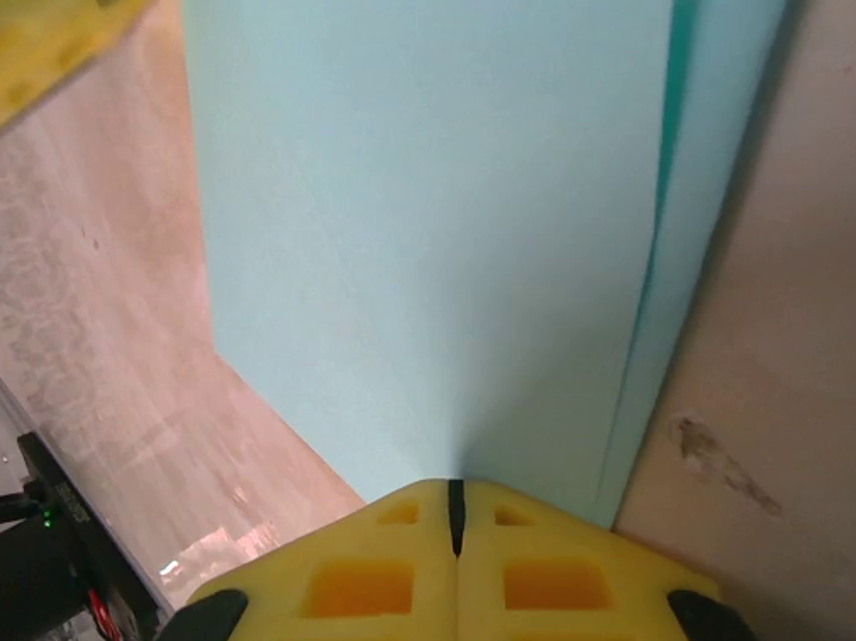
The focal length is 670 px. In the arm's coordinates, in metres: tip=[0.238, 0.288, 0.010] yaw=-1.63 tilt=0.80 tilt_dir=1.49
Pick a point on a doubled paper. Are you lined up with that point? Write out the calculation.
Doubled paper: at (426, 190)
Going straight down, the gripper lands at: (475, 507)
Offset right in the image ≈ -0.008 m
Offset up in the image ≈ 0.046 m
Image right, in the arm's axes = (cos(yaw), sin(yaw)) = (cos(-1.63), sin(-1.63)) = (-0.059, -0.998)
Image up, in the arm's axes = (-sin(yaw), cos(yaw)) = (0.998, -0.059)
Move = offset right × image right + offset up × image up = -0.008 × (-0.059, -0.998) + 0.046 × (0.998, -0.059) = (0.046, 0.005) m
Target = tip + move = (0.238, 0.288) + (0.046, 0.005) = (0.284, 0.293) m
Length of the move = √(0.046² + 0.005²) = 0.046 m
Lined up (within 0.02 m)? 0.046 ≥ 0.02, so no
